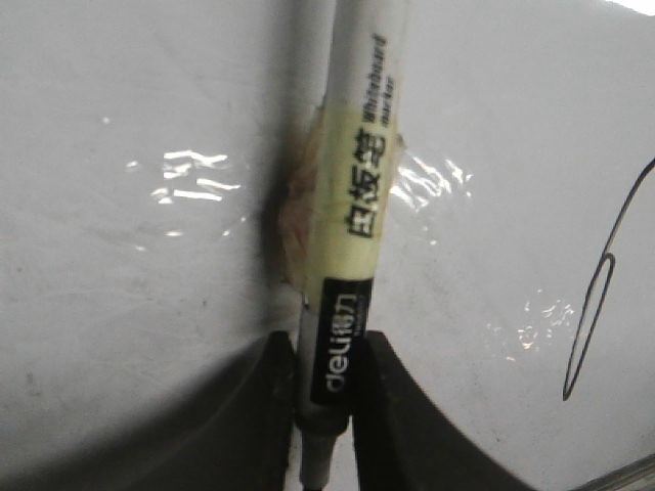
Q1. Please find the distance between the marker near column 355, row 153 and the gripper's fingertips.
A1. roughly 5.5 centimeters

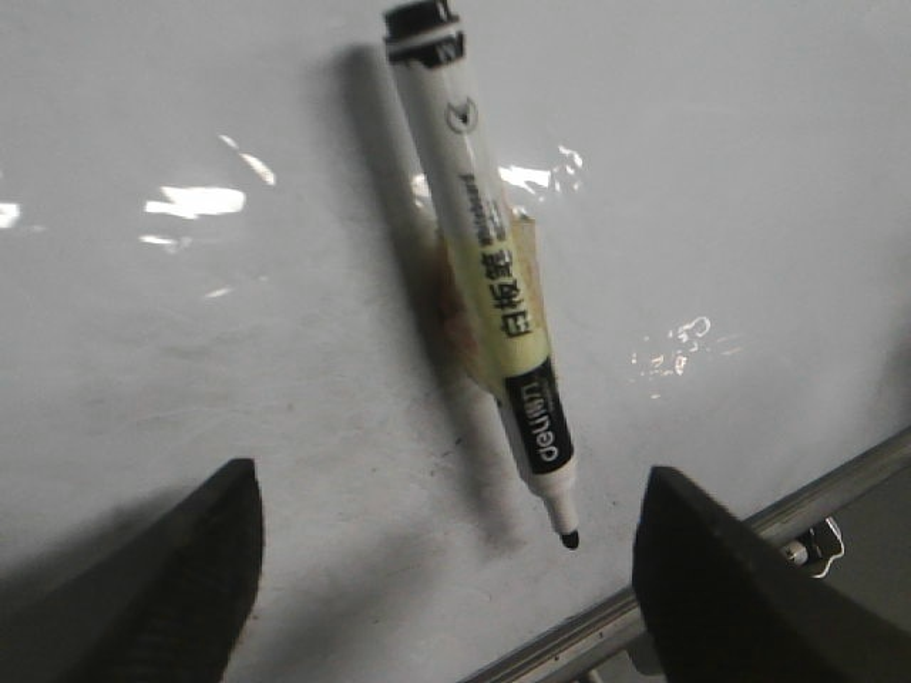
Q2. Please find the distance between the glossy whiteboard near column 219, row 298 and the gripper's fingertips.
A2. roughly 6.3 centimeters

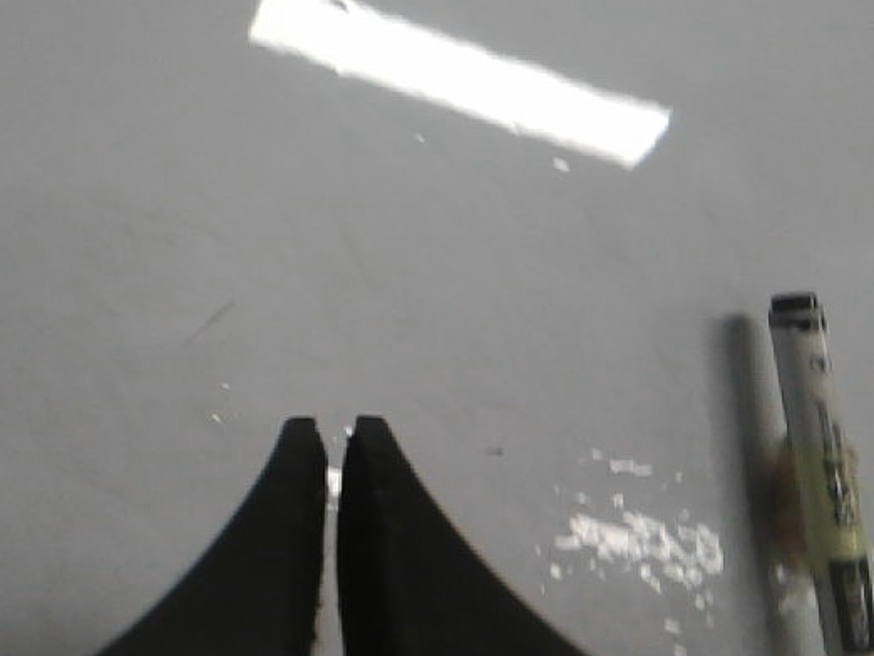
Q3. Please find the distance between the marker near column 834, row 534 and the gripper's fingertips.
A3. roughly 18.6 centimeters

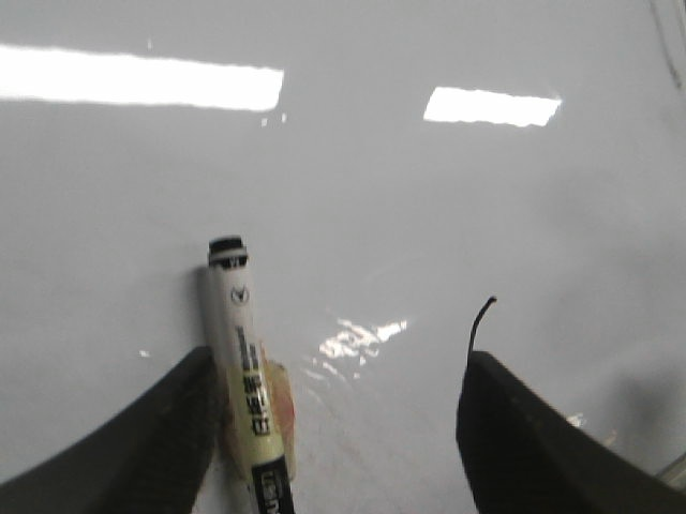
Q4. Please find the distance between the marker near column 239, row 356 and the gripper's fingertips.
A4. roughly 8.9 centimeters

